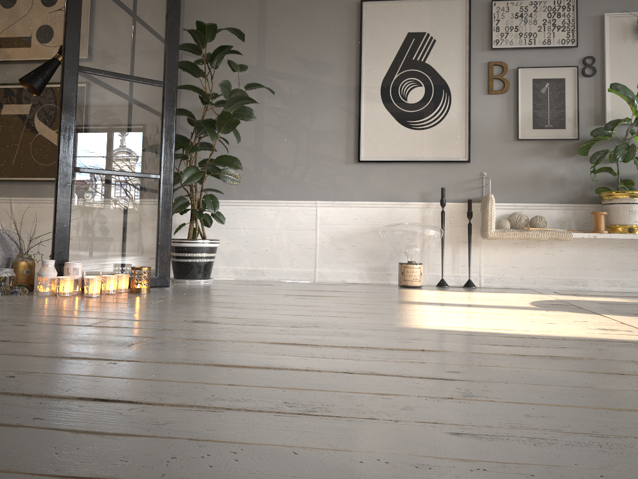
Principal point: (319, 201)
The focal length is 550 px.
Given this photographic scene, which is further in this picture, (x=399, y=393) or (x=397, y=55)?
(x=397, y=55)

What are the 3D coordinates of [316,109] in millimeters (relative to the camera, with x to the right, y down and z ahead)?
(-21, -699, 4180)

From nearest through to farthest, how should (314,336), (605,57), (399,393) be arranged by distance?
(399,393) → (314,336) → (605,57)

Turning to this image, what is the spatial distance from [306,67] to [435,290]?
1.93m

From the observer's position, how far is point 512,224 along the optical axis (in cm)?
380

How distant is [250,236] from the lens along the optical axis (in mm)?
4183

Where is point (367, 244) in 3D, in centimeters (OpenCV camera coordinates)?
(36, 31, 405)

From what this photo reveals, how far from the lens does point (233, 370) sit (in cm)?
130

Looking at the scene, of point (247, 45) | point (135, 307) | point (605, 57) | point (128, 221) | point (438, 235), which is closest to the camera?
point (135, 307)

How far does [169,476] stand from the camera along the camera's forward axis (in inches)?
28.0

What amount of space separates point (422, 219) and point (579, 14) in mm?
1851

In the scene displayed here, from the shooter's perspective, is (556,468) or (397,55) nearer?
(556,468)

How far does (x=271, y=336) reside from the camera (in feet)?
5.70

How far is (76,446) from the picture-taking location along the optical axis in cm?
82

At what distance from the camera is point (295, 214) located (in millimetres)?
4143

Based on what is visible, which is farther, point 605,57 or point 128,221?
point 605,57

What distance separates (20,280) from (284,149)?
2007mm

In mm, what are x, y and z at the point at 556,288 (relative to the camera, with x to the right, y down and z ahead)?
(1642, 600, 3818)

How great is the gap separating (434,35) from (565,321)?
8.23ft

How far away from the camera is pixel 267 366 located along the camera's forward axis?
1328mm

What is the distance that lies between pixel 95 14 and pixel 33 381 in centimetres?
248

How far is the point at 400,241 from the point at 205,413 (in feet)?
8.95

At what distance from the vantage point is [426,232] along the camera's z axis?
3559 millimetres
